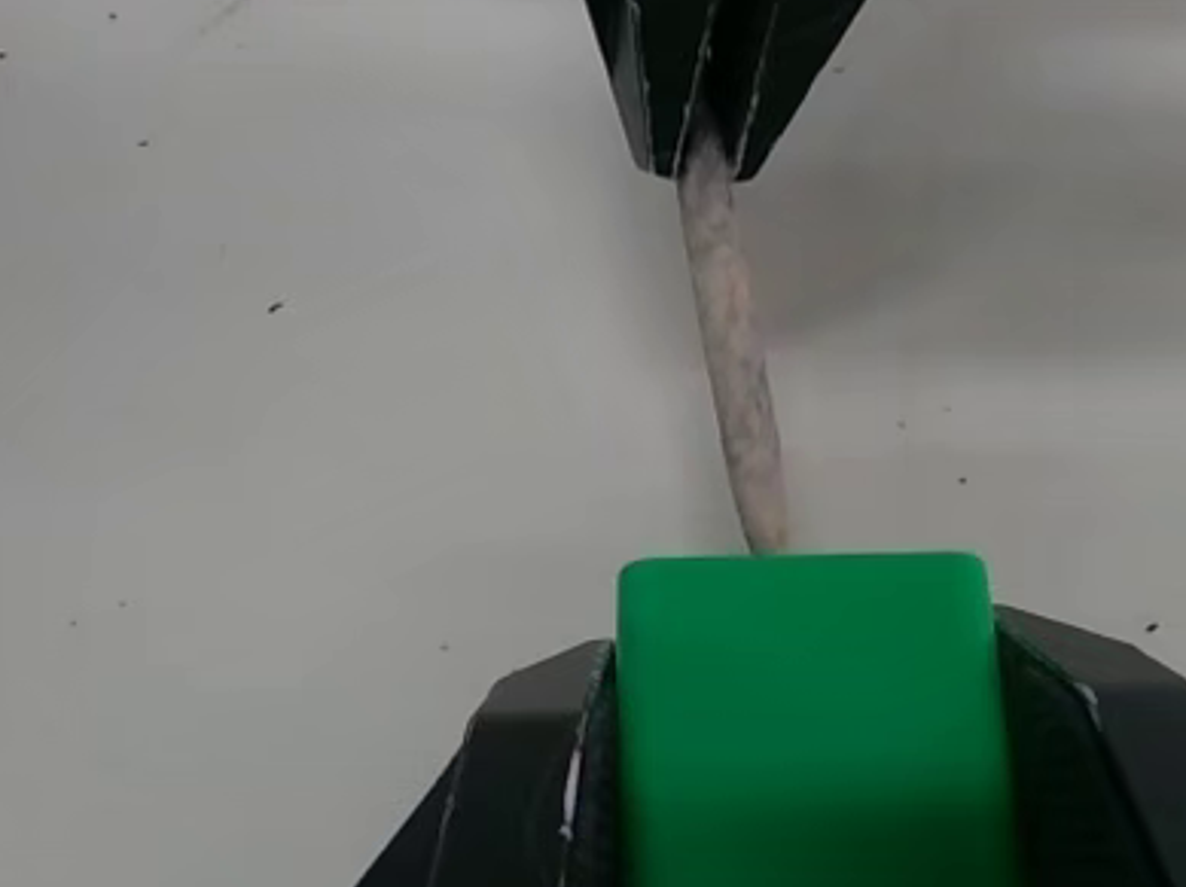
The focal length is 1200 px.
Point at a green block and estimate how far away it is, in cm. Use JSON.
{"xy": [806, 739], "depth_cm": 8.2}
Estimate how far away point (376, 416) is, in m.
0.122
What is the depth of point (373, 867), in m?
0.068
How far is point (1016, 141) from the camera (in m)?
0.134
